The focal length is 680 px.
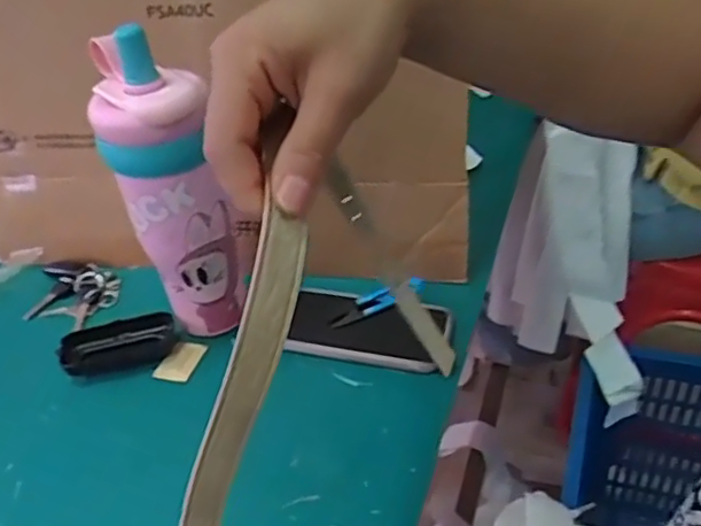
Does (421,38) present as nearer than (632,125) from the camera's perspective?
Yes

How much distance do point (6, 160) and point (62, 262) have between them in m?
0.135

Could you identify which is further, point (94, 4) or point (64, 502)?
point (94, 4)

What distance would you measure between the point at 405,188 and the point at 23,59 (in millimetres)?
440

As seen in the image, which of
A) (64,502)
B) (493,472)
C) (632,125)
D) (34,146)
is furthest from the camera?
(493,472)

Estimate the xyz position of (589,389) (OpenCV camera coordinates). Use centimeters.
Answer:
(36.2, 19.2, 103.2)

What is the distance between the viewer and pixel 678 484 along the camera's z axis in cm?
125.7

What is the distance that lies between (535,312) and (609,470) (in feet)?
1.344

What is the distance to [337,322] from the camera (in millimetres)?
692

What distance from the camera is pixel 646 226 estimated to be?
1022 mm

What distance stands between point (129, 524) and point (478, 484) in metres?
0.842

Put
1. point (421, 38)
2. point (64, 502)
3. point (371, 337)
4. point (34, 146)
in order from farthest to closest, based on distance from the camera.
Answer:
1. point (34, 146)
2. point (371, 337)
3. point (64, 502)
4. point (421, 38)

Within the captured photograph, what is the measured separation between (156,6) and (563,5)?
0.500 m

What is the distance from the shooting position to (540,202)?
3.199 ft

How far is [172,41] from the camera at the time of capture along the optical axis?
73.1 cm

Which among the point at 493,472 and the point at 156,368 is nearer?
the point at 156,368

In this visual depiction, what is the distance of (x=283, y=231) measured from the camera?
0.265 m

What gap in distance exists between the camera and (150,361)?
686 millimetres

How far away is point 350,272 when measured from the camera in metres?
0.747

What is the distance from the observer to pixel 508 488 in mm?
1349

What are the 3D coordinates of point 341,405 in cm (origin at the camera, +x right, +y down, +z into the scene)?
(-0.8, 13.0, 62.1)

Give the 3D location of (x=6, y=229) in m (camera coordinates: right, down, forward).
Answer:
(-0.425, -0.042, 0.846)

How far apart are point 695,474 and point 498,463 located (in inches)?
14.09
